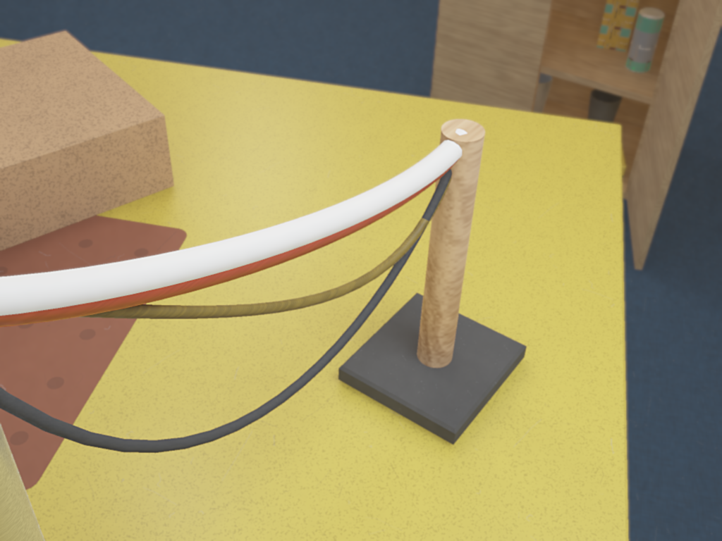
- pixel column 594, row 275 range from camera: 663 mm
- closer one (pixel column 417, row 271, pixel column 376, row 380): pixel column 376, row 380
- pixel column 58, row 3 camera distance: 2710 mm
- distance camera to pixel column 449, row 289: 517 mm
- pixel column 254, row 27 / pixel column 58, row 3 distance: 656 mm
